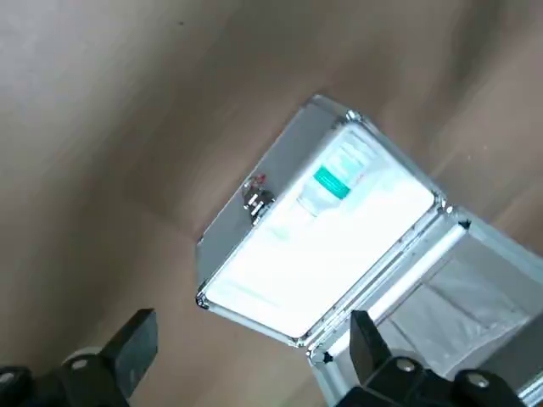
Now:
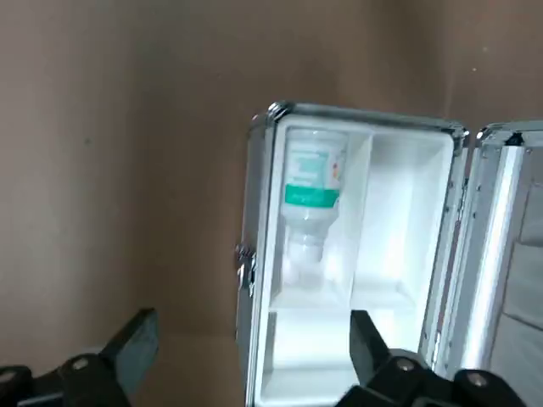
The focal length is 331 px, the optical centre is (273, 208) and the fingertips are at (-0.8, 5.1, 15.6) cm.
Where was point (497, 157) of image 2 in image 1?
[448, 228]
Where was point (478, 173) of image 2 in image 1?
[432, 231]
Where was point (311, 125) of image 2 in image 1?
[364, 138]
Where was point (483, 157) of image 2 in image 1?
[441, 223]
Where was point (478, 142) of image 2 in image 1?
[445, 212]
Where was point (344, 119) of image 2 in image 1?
[383, 147]
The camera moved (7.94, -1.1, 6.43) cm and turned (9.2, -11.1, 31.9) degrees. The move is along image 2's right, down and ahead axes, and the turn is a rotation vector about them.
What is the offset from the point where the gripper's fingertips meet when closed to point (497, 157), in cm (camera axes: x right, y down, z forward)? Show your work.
Same point in image 1: (448, 228)
Lens distortion: small
With the camera's turn undone = (448, 228) rotated by (-9.2, 11.1, -31.9) degrees = (534, 157)
Disparity in x = 534 - 497 = 37 px
Pixels from centre = 534 - 273 = 261 px
Depth = (focal length · move right - pixels from centre · move ahead) / disparity = (331 · 7.94 - 261 · 6.43) / 37 = (2628.14 - 1678.23) / 37 = 949.91 / 37 = 25.7 cm
Right of the camera ≈ 17.7 cm
Down from the camera ≈ -4.0 cm
From the fingertips = (right, down, depth) - fingertips = (17.7, -4.0, 25.7) - (-0.8, 5.1, 15.6) = (18.5, -9.1, 10.1) cm
If I closed now, would that point be between the fingertips? no
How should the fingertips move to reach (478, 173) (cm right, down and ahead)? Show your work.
Same point in image 1: (432, 231)
Lens distortion: small
With the camera's turn undone = (432, 231) rotated by (-9.2, 11.1, -31.9) degrees = (519, 170)
Disparity in x = 519 - 478 = 41 px
Pixels from centre = 519 - 273 = 246 px
Depth = (focal length · move right - pixels from centre · move ahead) / disparity = (331 · 7.94 - 246 · 6.43) / 41 = (2628.14 - 1581.78) / 41 = 1046.36 / 41 = 25.5 cm
Right of the camera ≈ 16.0 cm
Down from the camera ≈ -2.7 cm
From the fingertips = (right, down, depth) - fingertips = (16.0, -2.7, 25.5) - (-0.8, 5.1, 15.6) = (16.8, -7.8, 9.9) cm
If I closed now, would that point be between the fingertips? no
